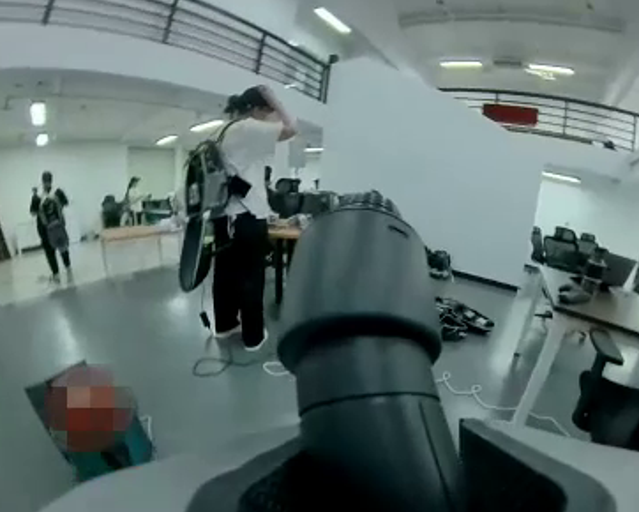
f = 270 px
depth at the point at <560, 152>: 3.81 metres
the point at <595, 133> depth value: 3.32 metres
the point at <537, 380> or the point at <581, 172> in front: the point at <537, 380>
